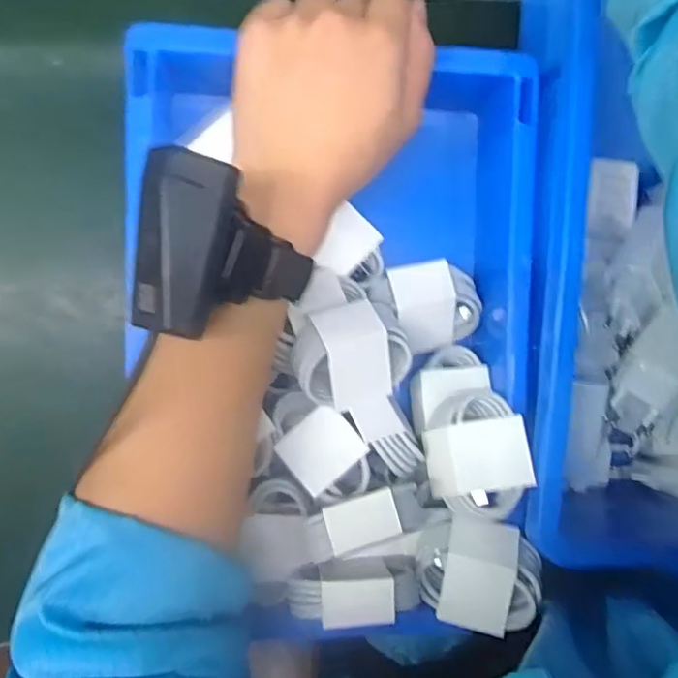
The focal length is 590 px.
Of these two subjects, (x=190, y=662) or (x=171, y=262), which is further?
(x=190, y=662)

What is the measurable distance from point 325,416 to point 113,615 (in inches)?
5.26

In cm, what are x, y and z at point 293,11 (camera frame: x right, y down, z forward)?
(-2.1, -14.9, 27.1)

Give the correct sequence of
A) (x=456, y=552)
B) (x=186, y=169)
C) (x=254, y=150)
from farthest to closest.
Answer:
(x=456, y=552) → (x=254, y=150) → (x=186, y=169)

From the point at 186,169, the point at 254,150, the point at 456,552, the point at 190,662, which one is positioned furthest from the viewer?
the point at 456,552

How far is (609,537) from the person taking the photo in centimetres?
37.2

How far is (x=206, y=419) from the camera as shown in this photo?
0.849 ft

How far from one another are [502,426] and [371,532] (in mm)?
86

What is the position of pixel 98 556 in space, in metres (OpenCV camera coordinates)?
(-0.096, 0.086, 0.236)

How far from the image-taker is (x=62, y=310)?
14.09 inches

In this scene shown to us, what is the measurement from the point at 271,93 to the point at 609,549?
13.00 inches

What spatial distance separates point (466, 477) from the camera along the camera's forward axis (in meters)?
0.31

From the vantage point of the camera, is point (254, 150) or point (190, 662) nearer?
point (190, 662)

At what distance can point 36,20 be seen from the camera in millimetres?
345

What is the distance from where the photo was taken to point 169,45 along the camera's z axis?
288mm

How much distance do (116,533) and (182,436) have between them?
0.149 feet

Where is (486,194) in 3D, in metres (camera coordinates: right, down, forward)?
(0.090, -0.088, 0.363)

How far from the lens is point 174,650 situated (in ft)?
0.80

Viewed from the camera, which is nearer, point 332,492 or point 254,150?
point 254,150

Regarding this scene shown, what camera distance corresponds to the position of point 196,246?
22.7cm

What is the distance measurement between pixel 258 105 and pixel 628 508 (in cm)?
32.3

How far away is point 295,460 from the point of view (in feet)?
1.02

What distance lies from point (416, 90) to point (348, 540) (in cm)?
22.3
